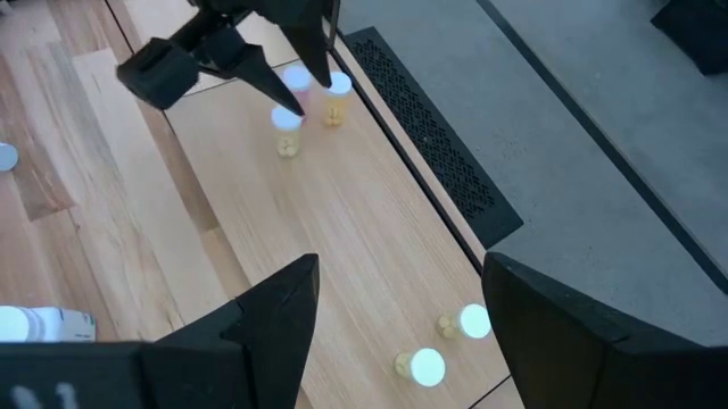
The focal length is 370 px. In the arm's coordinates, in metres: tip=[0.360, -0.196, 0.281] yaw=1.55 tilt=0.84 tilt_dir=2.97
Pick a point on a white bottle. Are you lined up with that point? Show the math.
White bottle: pixel (47, 324)
Going straight down, the gripper lands at: (335, 350)
Offset right in the image ≈ -0.219 m
Offset up in the image ≈ 0.011 m
Image right, in the arm's axes = (cos(yaw), sin(yaw)) = (cos(1.55), sin(1.55)) = (0.021, 1.000)
Image up, in the arm's axes = (-sin(yaw), cos(yaw)) = (-1.000, 0.021)
Move = offset right · image right + offset up · image up = -0.219 · (0.021, 1.000) + 0.011 · (-1.000, 0.021) = (-0.016, -0.219) m
Target = tip + move = (0.360, -0.196) + (-0.016, -0.219) = (0.344, -0.415) m
Length of the move = √((-0.016)² + (-0.219)²) = 0.220 m
Lined up (within 0.02 m)? 0.220 ≥ 0.02, so no
